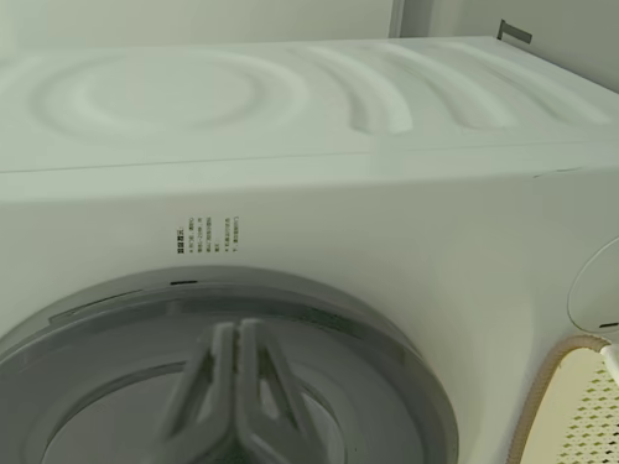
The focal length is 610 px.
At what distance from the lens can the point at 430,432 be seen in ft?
1.749

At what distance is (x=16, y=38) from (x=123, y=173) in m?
0.640

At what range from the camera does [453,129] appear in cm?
51.4

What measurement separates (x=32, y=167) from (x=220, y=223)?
0.136m

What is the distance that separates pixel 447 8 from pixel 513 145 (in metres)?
0.640

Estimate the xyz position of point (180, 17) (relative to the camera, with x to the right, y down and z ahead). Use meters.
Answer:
(-0.202, -0.332, 0.953)

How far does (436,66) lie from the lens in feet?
2.223

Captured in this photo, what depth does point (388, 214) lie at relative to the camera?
0.452 m

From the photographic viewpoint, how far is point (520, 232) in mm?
487

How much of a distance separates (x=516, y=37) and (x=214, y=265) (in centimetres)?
60.4

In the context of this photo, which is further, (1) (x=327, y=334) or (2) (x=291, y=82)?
(2) (x=291, y=82)

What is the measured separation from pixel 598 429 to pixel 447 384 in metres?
0.167

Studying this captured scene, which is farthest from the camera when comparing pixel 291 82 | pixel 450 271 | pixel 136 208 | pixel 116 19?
pixel 116 19

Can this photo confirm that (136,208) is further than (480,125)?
No

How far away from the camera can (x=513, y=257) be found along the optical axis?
500mm

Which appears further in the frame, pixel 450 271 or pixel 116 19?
pixel 116 19

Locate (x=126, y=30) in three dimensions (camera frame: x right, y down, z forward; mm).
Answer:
(-285, -313, 943)

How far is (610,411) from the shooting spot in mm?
595

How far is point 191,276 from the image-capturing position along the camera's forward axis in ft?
1.430

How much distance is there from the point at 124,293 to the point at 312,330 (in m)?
0.137

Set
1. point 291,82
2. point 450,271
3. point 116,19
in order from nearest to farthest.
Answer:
1. point 450,271
2. point 291,82
3. point 116,19

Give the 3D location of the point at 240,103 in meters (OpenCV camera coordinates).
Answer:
(-0.061, -0.111, 0.536)

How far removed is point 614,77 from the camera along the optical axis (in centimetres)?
68.2
